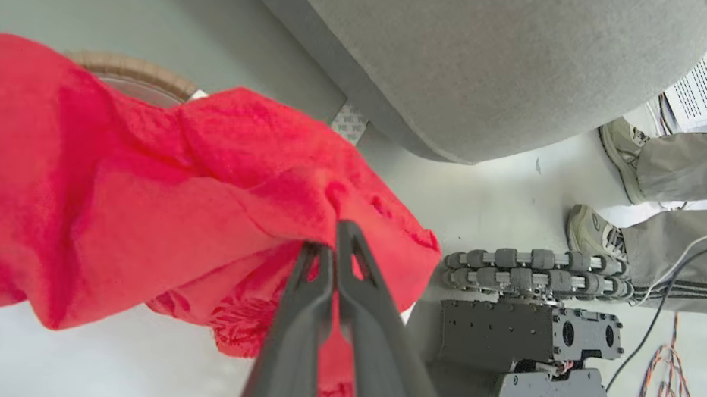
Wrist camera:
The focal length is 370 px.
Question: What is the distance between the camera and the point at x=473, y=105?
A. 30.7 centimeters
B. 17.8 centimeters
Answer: A

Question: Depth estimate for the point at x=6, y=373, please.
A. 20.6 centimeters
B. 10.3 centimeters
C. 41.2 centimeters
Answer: A

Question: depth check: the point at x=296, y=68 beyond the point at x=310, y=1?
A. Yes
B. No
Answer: A

